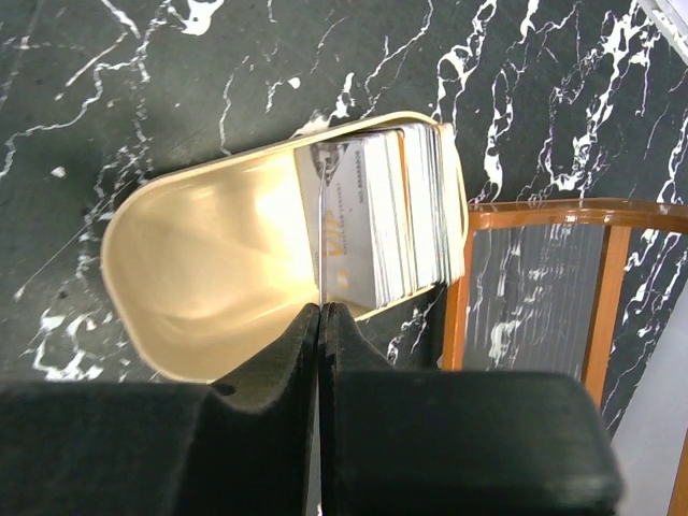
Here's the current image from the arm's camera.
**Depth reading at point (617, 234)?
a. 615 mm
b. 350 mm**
b.

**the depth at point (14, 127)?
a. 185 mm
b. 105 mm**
a.

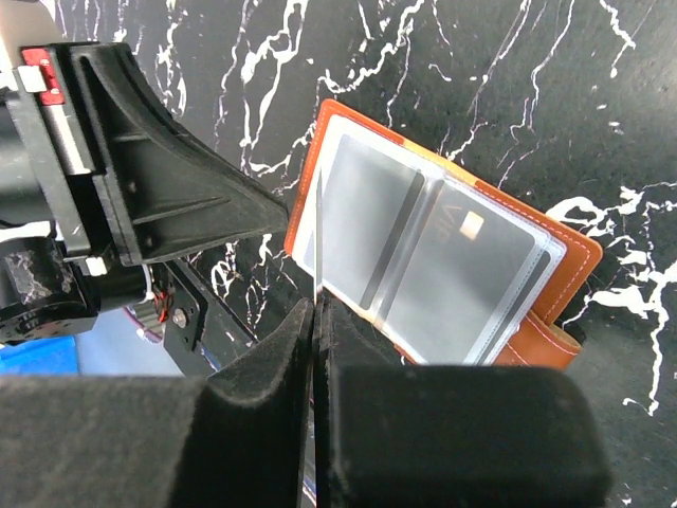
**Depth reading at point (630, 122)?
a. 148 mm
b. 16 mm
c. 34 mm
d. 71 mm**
a.

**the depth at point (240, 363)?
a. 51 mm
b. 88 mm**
b.

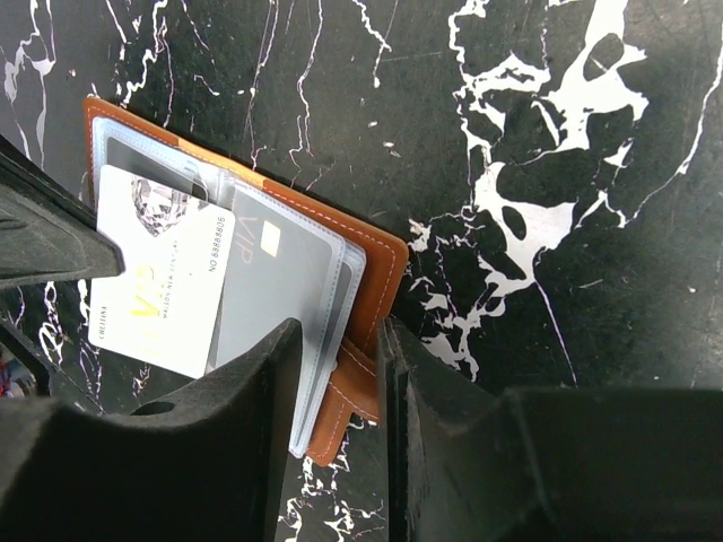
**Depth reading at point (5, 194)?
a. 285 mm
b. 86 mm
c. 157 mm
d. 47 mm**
c.

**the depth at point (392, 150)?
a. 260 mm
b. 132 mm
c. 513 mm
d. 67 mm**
b.

